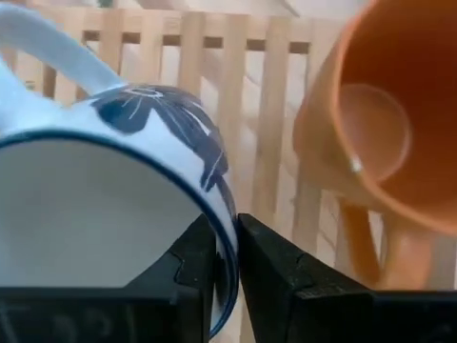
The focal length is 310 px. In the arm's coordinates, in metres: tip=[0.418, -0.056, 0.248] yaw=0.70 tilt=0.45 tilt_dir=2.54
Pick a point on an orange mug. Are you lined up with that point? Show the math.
Orange mug: pixel (407, 113)
Going straight down, the gripper lands at: (224, 227)
Error right in the picture ≈ 0.106 m
Error up in the picture ≈ 0.061 m
Picture right, in the arm's axes = (cos(yaw), sin(yaw)) = (cos(0.70), sin(0.70)) = (0.765, 0.644)
Picture up, in the arm's axes = (-sin(yaw), cos(yaw)) = (-0.644, 0.765)
Move = error right × picture right + error up × picture up = 0.106 × (0.765, 0.644) + 0.061 × (-0.644, 0.765) = (0.042, 0.115) m
Target = tip + move = (0.418, -0.056) + (0.042, 0.115) = (0.460, 0.059) m
Distance to move = √(0.042² + 0.115²) = 0.122 m
Lined up (within 0.02 m)? 0.122 ≥ 0.02, so no
